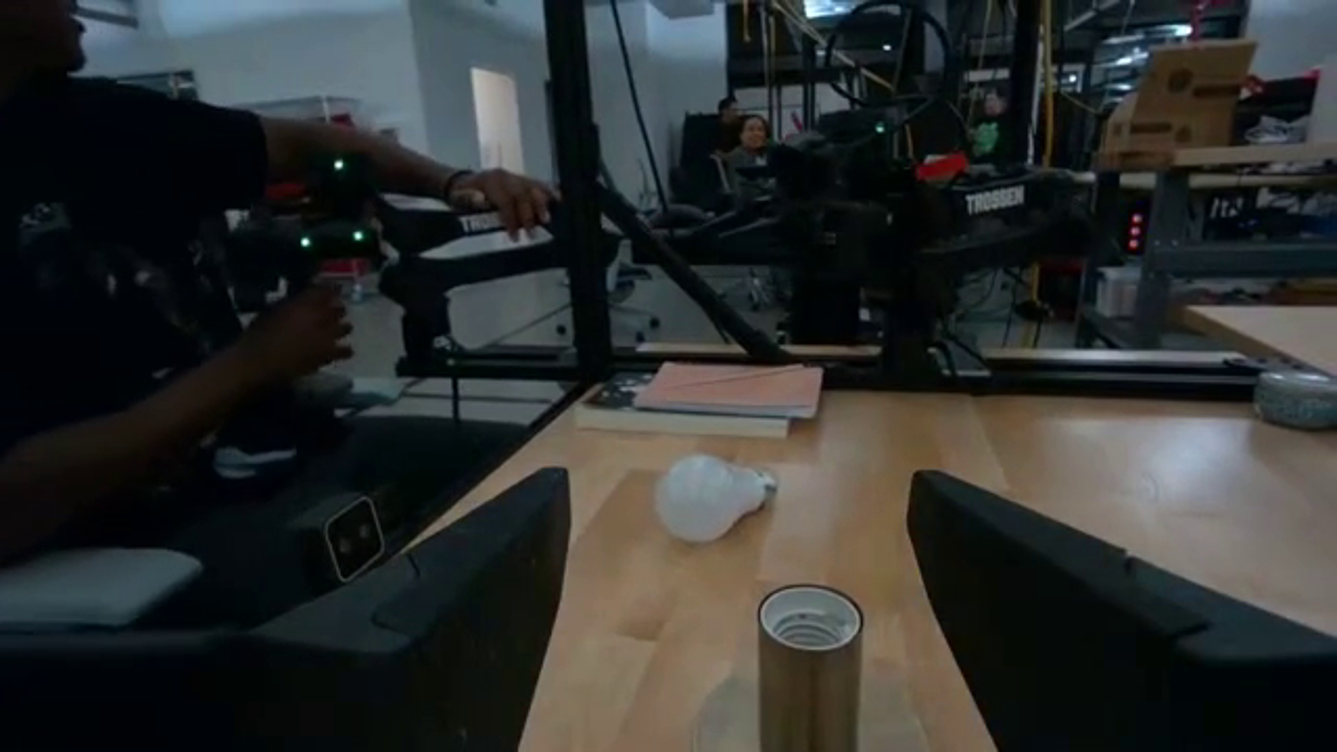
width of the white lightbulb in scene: 0.06m
